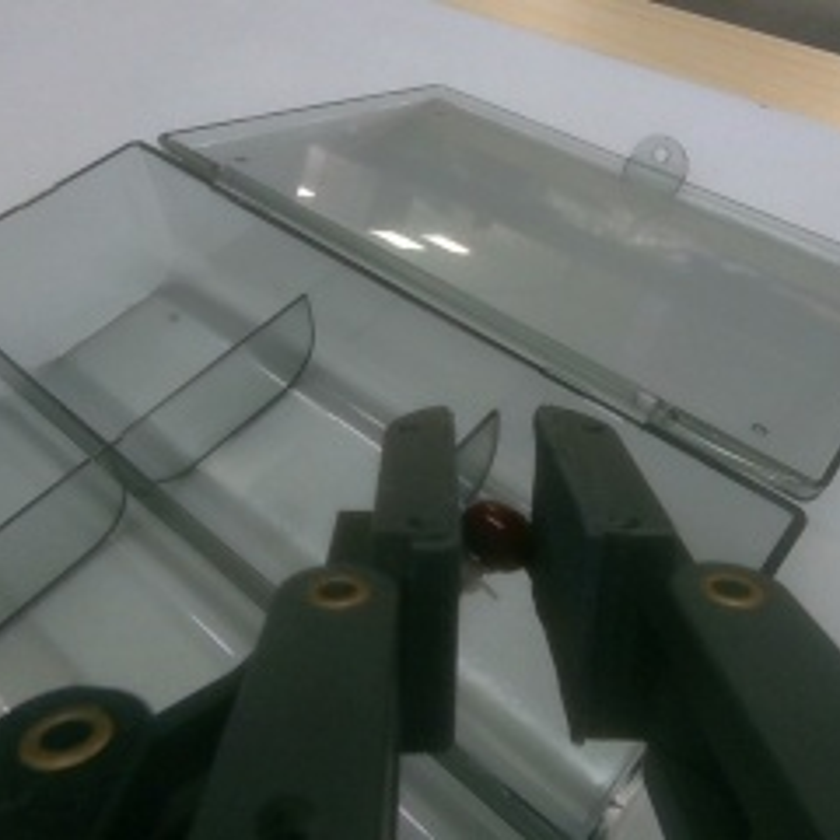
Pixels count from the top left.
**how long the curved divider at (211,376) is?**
55 mm.

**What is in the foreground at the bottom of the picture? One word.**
Gripper

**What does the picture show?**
A dark gripper is positioned around a small, shiny, dark red object over an open, clear plastic box with compartments.

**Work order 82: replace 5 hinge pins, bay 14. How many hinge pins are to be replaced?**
The work order calls for replacing 5 hinge pins.

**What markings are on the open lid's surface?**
Bright white light reflections

